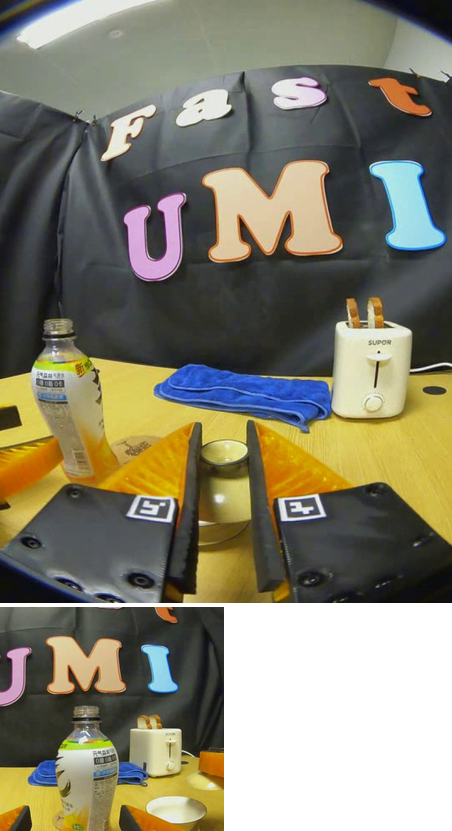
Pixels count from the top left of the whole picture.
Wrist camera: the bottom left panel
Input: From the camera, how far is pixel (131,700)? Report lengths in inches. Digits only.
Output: 31.4
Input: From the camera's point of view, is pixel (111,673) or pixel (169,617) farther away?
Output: pixel (169,617)
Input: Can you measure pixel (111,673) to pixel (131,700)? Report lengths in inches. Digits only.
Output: 6.5
